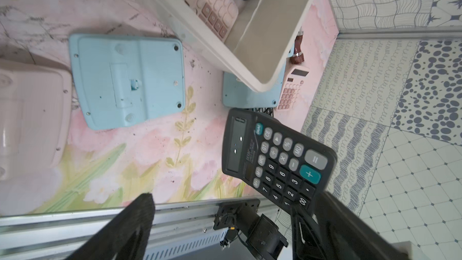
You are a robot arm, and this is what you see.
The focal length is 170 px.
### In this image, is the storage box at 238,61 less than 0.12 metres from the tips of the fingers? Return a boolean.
False

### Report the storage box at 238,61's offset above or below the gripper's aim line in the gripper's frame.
0.039 metres up

